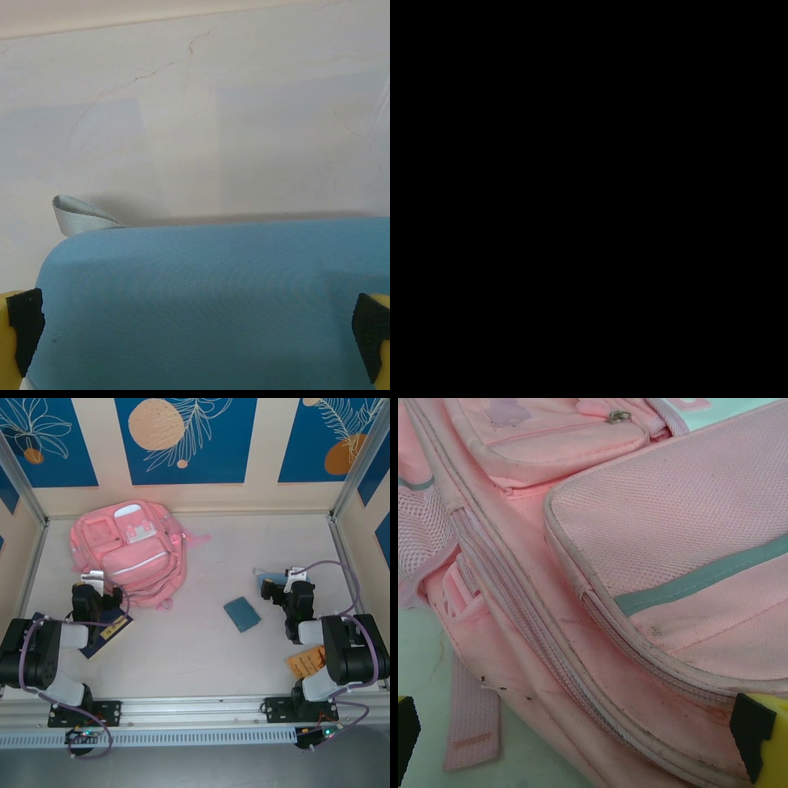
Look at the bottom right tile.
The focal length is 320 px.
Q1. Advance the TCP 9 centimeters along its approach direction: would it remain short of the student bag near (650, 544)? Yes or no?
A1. no

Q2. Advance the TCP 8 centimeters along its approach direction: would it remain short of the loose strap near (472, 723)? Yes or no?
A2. no

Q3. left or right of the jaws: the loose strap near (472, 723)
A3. I'm going with left.

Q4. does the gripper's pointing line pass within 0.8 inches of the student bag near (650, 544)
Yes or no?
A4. no

